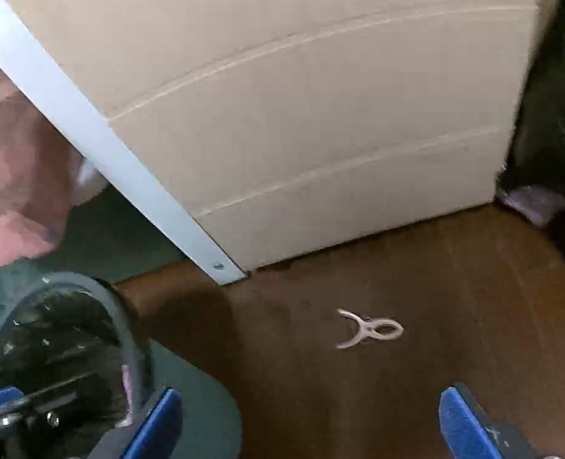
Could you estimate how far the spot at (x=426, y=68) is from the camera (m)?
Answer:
0.32 metres
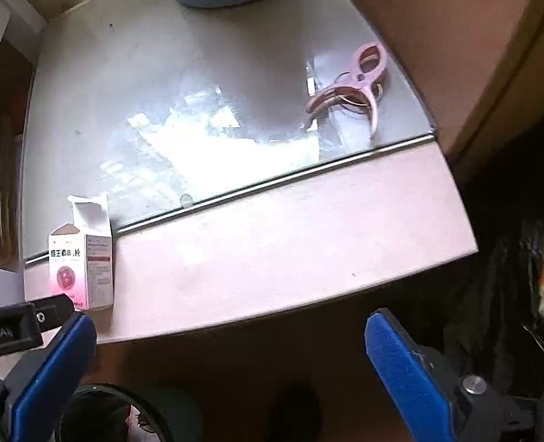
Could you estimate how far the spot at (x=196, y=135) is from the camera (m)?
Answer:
0.28 metres
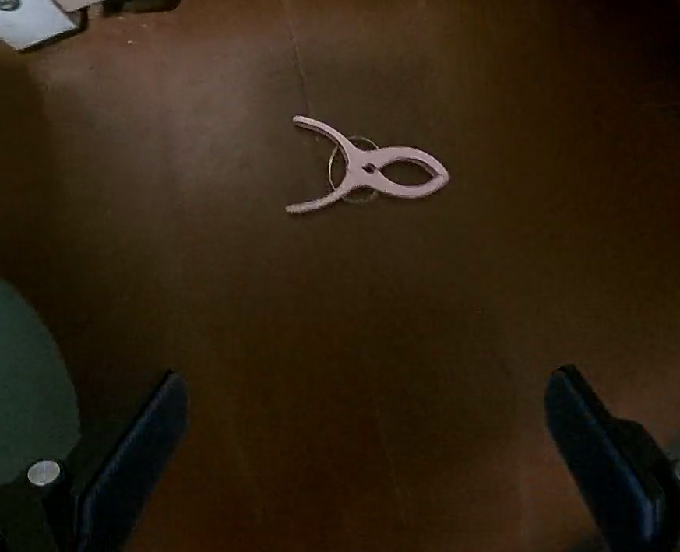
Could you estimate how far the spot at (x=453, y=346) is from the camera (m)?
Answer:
0.30 metres
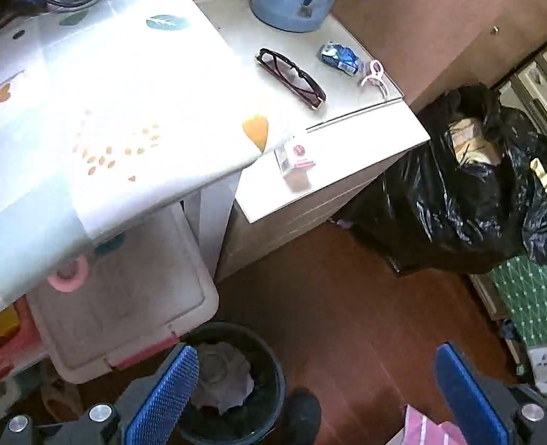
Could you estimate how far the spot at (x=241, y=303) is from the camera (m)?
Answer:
0.94 metres
